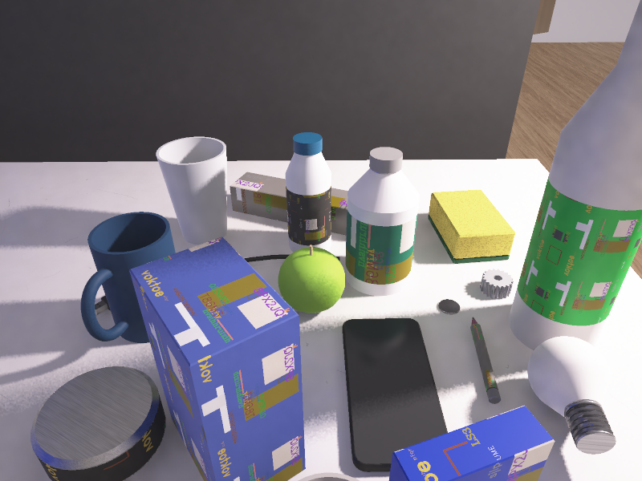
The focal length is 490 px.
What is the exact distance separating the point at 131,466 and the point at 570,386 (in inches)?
12.20

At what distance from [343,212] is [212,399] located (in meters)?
0.35

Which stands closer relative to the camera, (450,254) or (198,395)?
(198,395)

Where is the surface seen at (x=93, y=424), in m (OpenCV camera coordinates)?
(-0.155, 0.126, 0.334)

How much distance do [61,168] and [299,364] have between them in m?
0.63

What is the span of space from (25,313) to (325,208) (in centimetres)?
31.6

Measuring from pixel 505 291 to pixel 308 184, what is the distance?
0.23m

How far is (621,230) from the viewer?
1.149 ft

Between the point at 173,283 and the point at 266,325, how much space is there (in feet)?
0.22

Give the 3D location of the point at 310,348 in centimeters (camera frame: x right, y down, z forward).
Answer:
(-1.0, 9.7, 43.8)

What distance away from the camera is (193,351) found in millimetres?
239

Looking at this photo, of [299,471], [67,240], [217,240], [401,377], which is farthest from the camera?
[67,240]

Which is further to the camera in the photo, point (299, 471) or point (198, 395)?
point (299, 471)

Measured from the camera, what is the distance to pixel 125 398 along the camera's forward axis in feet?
1.15

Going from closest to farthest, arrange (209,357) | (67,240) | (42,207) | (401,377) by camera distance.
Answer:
(209,357)
(401,377)
(67,240)
(42,207)

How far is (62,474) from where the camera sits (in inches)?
12.45

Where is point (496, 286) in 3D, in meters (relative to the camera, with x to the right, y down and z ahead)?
(0.174, 0.046, 0.484)

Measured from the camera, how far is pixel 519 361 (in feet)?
1.39

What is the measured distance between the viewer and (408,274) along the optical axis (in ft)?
1.65

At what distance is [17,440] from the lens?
363mm

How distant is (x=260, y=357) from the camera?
259mm

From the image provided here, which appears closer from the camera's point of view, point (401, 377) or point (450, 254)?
point (401, 377)

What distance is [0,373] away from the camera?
16.37 inches
